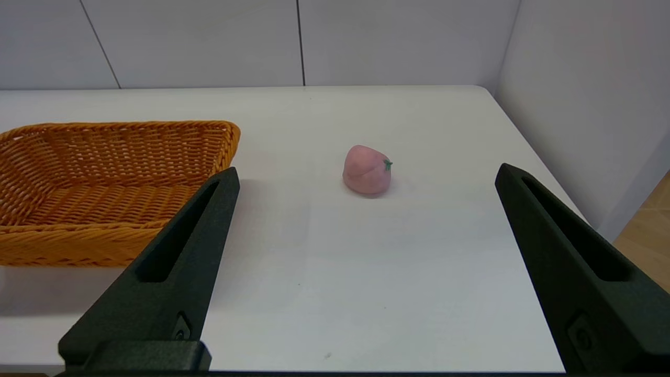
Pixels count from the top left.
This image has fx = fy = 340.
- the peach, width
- 55 millimeters
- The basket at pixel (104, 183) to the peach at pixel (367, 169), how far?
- 325 millimeters
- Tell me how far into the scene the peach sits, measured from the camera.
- 374 millimeters
